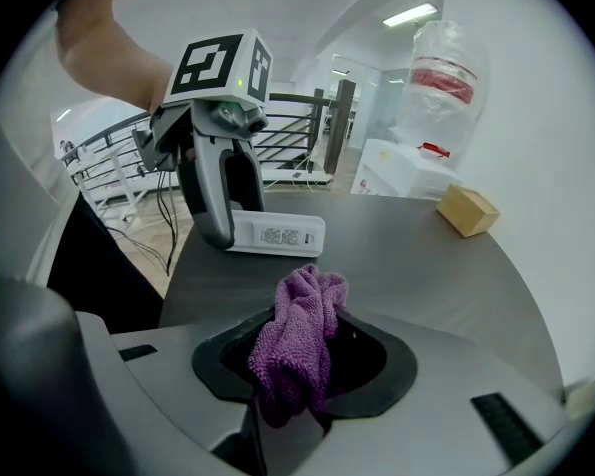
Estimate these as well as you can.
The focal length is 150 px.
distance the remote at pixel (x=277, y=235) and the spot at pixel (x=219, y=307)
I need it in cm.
9.8 centimeters.
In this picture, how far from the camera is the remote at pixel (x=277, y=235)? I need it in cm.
16.6 centimeters.
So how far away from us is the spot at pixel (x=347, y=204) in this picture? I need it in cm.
28.6 centimeters.
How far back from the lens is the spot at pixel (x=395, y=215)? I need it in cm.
27.7 centimeters.
